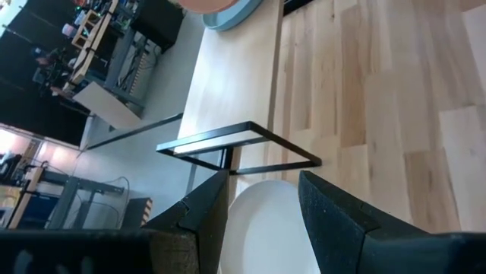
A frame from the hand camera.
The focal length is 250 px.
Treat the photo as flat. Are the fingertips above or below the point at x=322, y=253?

above

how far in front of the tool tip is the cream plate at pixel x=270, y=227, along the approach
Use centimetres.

approx. 24.0 centimetres

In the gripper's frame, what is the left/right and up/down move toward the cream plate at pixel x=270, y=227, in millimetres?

right 33 millimetres / down 224 millimetres

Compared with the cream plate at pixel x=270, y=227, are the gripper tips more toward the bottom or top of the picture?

top

